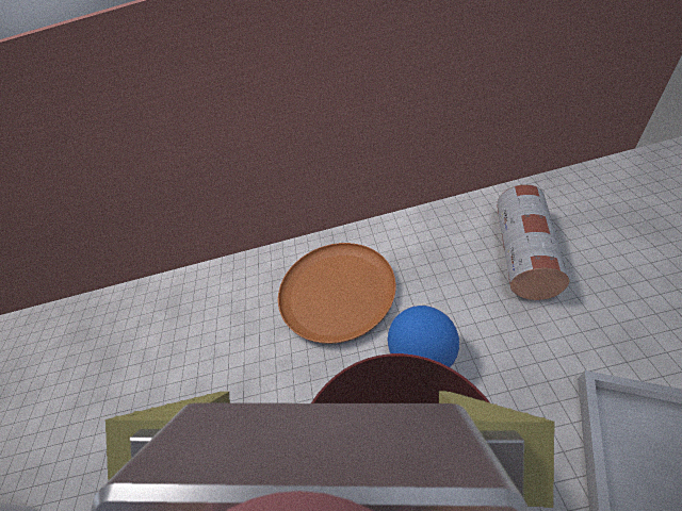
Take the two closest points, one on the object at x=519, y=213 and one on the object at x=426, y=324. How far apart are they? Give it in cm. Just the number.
8.1
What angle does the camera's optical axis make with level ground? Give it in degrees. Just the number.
48
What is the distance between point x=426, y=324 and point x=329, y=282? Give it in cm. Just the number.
16.0
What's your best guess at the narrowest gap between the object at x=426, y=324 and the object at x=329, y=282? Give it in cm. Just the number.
2.5
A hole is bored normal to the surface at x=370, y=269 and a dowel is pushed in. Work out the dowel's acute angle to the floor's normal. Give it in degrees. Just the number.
1
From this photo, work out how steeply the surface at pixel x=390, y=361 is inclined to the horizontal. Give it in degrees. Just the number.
88
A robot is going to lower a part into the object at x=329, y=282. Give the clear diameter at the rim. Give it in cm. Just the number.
14.1
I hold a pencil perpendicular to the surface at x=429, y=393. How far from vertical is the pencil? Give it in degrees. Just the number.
80
